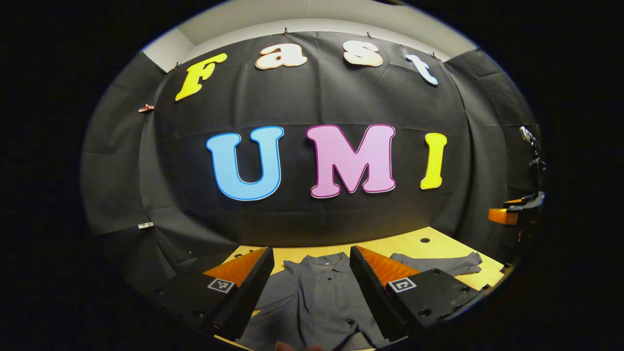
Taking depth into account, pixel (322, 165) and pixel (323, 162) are 17 mm apart.
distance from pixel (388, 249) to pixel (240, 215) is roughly 702 mm
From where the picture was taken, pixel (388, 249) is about 594 mm away.
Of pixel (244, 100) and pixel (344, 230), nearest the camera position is pixel (244, 100).
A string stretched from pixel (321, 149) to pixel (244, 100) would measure 392 mm.
